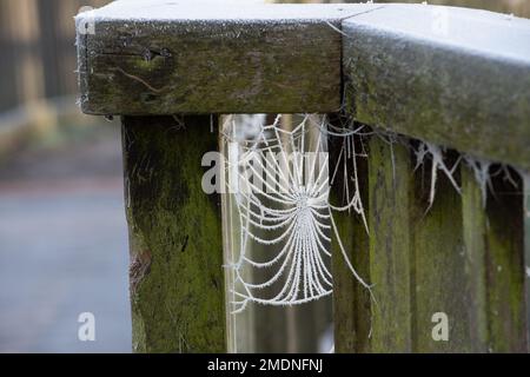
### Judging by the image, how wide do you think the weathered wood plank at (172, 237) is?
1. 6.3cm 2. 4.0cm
1

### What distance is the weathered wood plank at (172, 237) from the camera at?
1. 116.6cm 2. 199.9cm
1

